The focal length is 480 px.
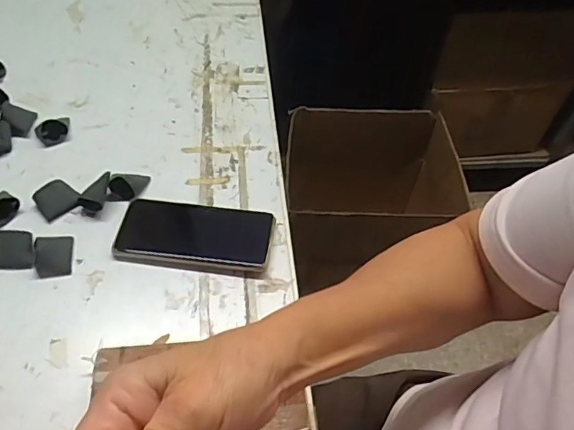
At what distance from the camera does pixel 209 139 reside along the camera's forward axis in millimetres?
623

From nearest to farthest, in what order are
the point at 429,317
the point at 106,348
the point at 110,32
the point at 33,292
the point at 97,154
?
the point at 429,317 → the point at 106,348 → the point at 33,292 → the point at 97,154 → the point at 110,32

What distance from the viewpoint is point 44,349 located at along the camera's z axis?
440 millimetres

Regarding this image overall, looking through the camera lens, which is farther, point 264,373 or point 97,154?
point 97,154

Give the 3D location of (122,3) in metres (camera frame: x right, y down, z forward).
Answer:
(-0.277, -0.354, 0.812)

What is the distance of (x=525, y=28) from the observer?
3.543 ft

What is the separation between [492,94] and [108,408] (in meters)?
1.278

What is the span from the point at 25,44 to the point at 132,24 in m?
0.160

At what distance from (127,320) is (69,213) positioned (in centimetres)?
15.3

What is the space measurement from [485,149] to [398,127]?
427 millimetres

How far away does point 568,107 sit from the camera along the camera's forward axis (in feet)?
4.474

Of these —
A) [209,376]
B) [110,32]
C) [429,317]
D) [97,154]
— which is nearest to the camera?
[209,376]

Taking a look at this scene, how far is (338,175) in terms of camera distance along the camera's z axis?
1216 mm

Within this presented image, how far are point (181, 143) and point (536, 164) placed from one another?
49.87 inches

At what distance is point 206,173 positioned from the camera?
1.920 feet

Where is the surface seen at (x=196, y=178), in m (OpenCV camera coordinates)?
(-0.109, -0.044, 0.580)

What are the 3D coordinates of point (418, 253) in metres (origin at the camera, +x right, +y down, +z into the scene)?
(0.091, 0.027, 0.337)

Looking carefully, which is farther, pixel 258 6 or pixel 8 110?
pixel 258 6

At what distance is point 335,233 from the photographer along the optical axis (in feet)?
3.319

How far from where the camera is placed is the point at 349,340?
28.1 centimetres

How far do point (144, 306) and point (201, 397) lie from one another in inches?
11.31

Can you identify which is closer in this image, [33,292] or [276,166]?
[33,292]

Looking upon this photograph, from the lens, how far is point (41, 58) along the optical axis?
705 millimetres
